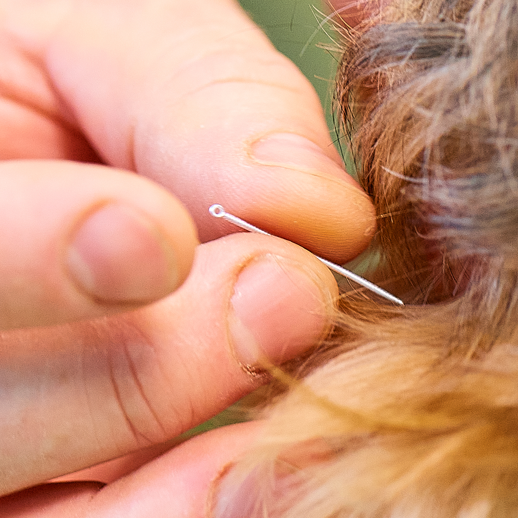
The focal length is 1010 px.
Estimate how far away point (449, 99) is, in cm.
8.7
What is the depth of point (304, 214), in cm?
10.4
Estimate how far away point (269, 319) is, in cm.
9.8
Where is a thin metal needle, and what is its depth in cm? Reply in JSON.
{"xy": [330, 264], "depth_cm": 10.5}
